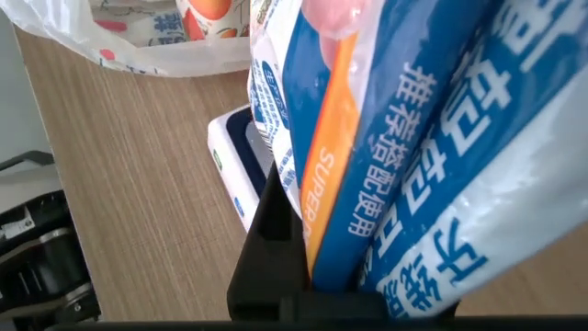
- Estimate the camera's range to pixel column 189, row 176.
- 27.6 cm
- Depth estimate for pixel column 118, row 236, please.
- 25.0 cm
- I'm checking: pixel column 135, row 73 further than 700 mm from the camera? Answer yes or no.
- no
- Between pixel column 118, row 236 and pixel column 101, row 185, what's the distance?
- 4.8 cm
